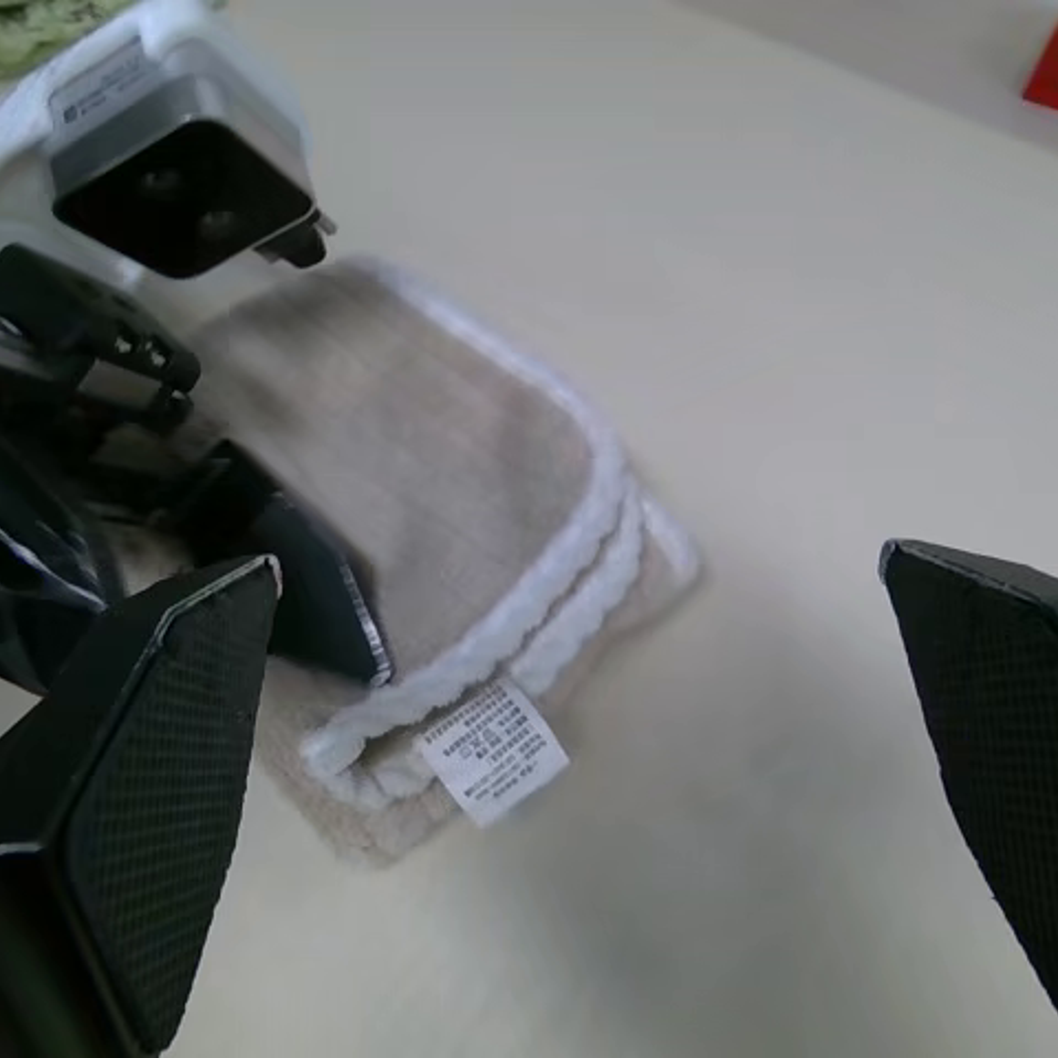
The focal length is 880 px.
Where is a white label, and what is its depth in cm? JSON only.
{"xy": [494, 754], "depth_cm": 21.3}
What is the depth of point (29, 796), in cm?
5.9
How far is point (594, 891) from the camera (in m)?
0.20
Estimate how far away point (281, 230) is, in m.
0.19
